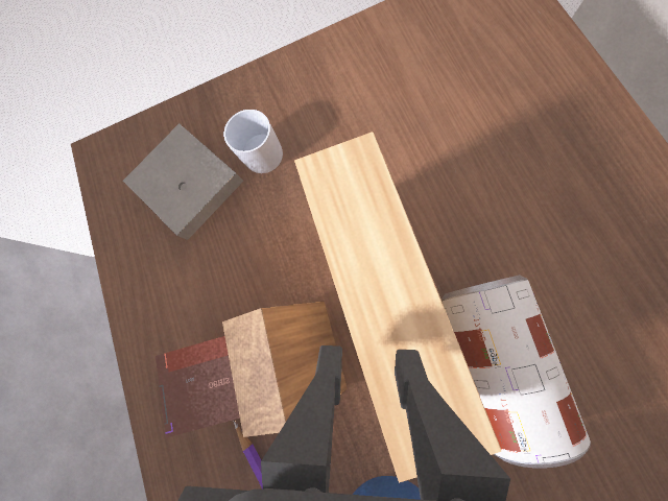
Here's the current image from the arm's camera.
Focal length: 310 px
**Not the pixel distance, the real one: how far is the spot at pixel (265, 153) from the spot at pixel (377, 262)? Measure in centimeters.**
19.0 cm

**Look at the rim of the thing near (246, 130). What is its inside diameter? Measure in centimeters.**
4.2 cm

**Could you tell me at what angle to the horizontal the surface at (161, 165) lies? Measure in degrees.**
0°

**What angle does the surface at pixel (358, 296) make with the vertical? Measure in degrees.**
90°

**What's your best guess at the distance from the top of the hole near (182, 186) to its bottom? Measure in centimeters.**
0.3 cm

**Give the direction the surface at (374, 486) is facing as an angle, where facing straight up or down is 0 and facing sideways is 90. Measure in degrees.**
86°

